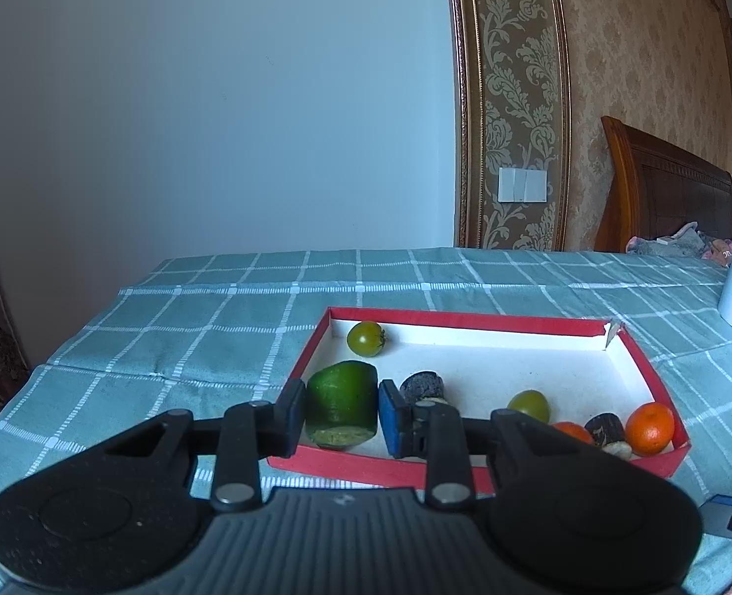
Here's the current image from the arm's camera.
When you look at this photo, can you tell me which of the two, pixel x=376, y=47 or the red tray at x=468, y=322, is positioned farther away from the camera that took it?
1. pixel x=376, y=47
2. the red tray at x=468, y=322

1

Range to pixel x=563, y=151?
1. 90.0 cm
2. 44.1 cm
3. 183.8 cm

1

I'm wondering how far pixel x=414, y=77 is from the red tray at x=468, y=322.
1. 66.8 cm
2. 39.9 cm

1

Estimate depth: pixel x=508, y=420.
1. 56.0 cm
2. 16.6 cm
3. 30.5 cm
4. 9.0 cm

4

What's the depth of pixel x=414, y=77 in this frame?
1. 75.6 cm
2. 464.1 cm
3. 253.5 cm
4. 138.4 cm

1

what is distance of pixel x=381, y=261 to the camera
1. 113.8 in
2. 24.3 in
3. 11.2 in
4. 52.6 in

2

